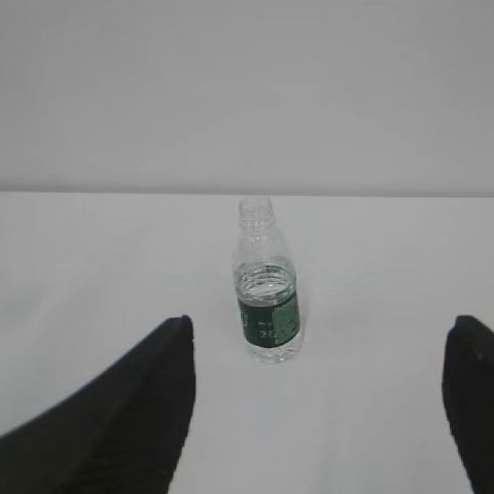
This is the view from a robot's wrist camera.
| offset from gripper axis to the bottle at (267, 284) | 4 centimeters left, 16 centimeters down |
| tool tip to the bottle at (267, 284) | 34 centimeters |
